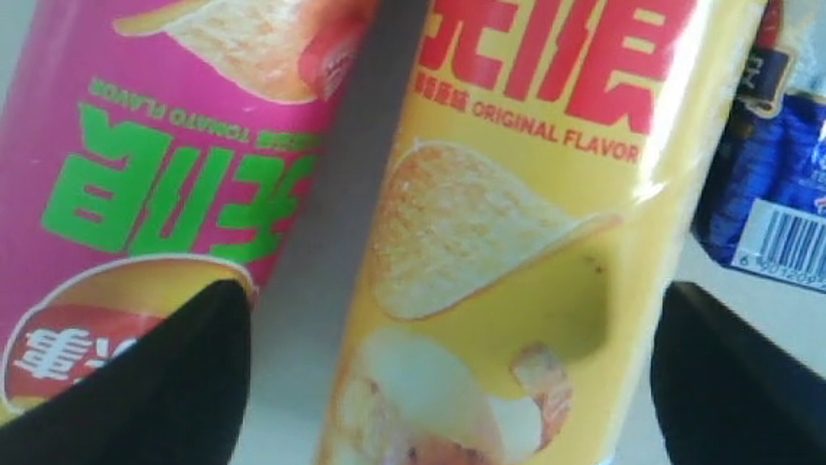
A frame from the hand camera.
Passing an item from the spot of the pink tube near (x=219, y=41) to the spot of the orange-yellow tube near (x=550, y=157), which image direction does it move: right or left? right
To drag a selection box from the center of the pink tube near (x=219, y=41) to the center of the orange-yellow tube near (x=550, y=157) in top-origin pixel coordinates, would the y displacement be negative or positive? positive
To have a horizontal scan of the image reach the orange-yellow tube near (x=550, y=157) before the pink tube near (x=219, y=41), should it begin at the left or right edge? right
